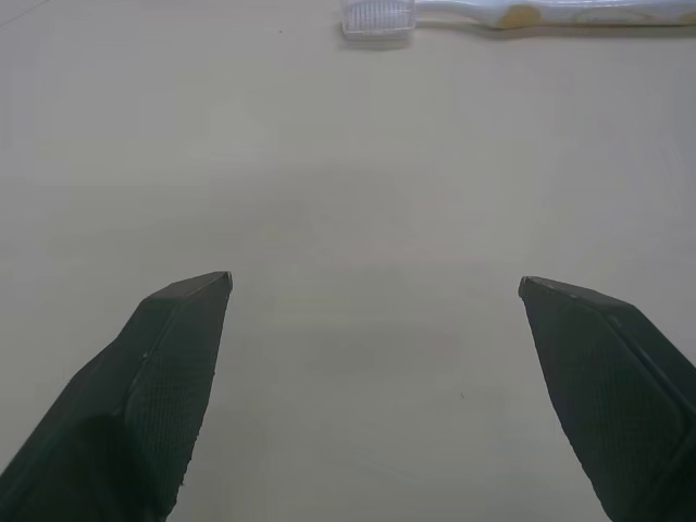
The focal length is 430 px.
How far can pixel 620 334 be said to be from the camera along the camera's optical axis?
0.220 feet

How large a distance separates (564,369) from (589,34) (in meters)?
0.198

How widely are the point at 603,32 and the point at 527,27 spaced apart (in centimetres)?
3.5

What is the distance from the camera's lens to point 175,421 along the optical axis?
0.226 ft

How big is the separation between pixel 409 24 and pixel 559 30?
0.238 ft

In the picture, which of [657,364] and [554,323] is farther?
[554,323]

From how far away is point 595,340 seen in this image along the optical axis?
0.072 metres

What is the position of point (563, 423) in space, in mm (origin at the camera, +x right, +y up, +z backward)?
(40, -30, -80)

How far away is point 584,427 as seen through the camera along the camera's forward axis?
0.073m

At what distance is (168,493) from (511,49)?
22.1cm

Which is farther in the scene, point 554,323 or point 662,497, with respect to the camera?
point 554,323

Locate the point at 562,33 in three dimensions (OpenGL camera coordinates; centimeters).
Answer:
(10.4, 11.1, -20.5)

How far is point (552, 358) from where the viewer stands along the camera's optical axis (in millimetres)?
85

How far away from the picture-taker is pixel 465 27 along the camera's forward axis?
0.692ft

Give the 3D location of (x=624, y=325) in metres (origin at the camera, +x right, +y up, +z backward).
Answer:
(0.044, -0.010, -0.068)

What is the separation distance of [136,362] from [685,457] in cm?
7.6

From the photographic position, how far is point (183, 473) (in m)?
0.072

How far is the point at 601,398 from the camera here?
0.227ft

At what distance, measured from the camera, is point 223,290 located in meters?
0.095

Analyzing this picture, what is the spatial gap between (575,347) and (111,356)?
0.253ft
